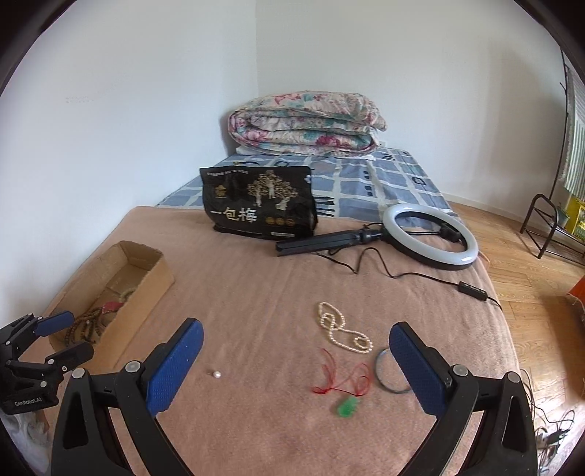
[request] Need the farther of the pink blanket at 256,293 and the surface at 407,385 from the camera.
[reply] the pink blanket at 256,293
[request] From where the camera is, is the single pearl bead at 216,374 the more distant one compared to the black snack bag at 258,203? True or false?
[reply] false
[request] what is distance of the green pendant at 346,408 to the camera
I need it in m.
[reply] 0.206m
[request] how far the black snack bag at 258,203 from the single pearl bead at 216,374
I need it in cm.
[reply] 30.5cm
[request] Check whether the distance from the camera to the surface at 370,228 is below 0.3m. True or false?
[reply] false
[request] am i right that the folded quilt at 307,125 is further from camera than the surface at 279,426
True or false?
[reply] true
